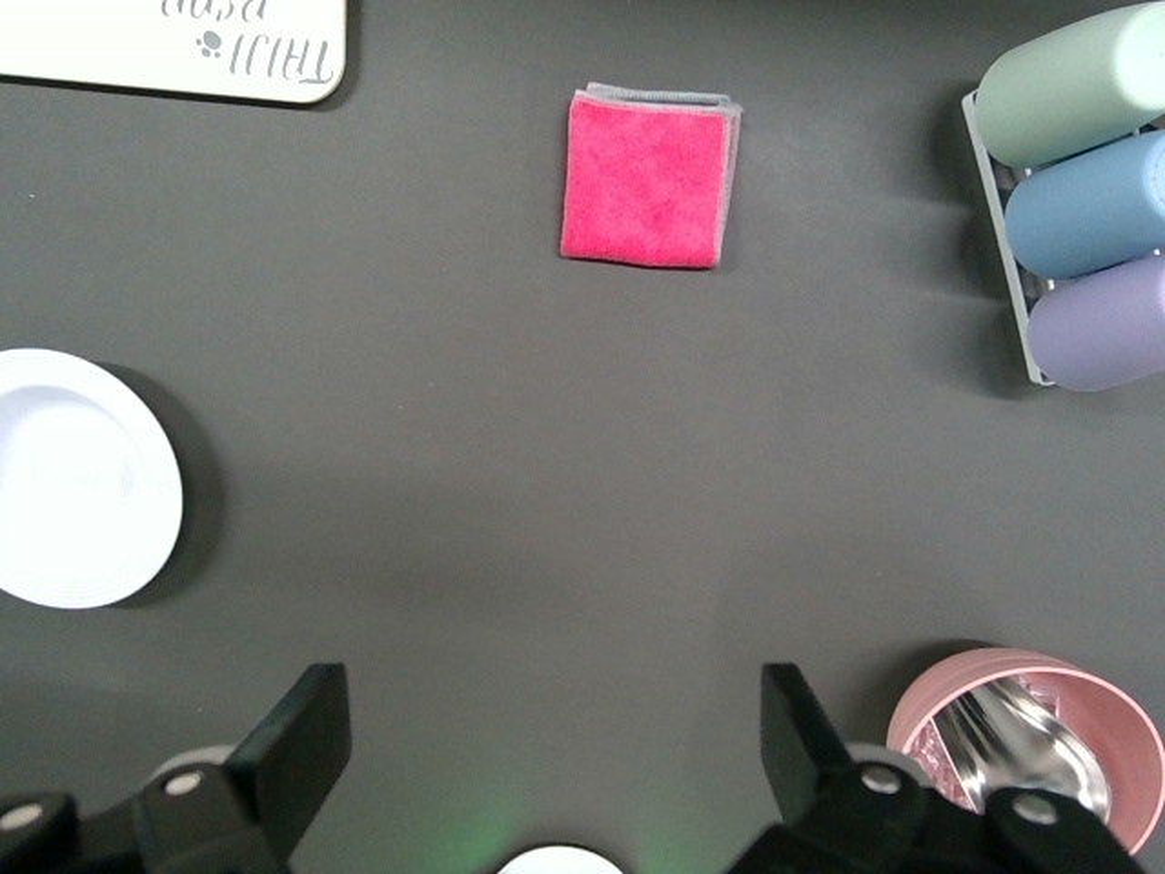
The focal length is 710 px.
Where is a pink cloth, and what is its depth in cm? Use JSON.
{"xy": [650, 179], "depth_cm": 51.3}
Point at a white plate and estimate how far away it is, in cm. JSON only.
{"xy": [75, 479], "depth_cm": 60.4}
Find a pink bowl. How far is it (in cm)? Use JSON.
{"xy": [1029, 747], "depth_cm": 57.3}
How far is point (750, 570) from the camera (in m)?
0.58
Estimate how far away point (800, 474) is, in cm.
56.7
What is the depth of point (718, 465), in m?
0.57
